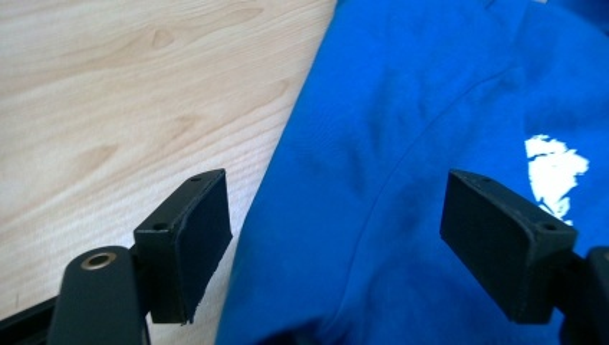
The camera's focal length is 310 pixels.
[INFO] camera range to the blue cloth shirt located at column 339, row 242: 114 mm.
